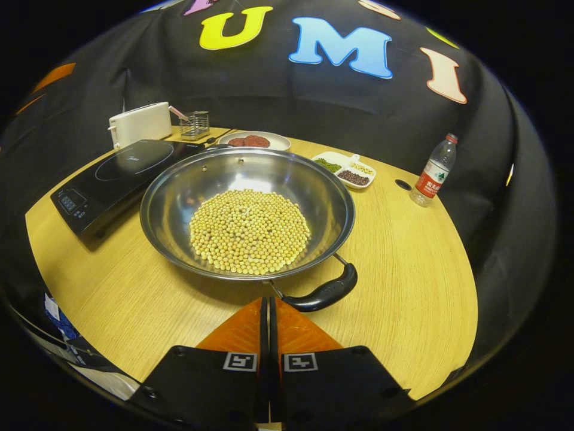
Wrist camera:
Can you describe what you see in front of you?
A shiny metal pan of pale yellow beans sits on a wooden table, with a cooktop, a toaster, some small dishes of food and a bottle around it, in front of a dark backdrop with colourful letters.
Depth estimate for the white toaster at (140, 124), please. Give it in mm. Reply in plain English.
About 406 mm.
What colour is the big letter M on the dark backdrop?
Light blue
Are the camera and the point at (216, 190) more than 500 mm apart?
no
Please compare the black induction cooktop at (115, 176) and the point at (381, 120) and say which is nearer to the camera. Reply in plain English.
The black induction cooktop at (115, 176), by the look of it.
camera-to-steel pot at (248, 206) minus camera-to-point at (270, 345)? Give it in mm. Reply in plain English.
by 212 mm
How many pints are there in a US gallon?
There are 8 pints in a US gallon.
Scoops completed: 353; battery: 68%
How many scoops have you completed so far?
I have completed 353 scoops so far.
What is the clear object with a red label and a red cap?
A plastic bottle
